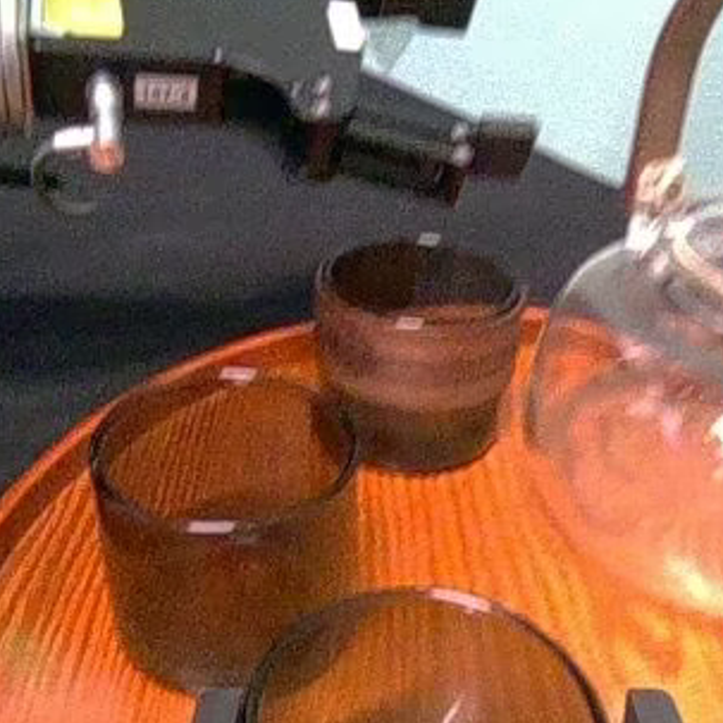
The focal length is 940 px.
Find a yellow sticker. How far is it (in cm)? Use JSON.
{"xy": [79, 5], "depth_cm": 27.8}
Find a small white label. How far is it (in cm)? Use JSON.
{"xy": [161, 94], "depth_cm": 28.4}
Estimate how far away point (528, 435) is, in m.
0.299
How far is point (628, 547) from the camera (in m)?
0.270
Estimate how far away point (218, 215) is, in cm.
50.9
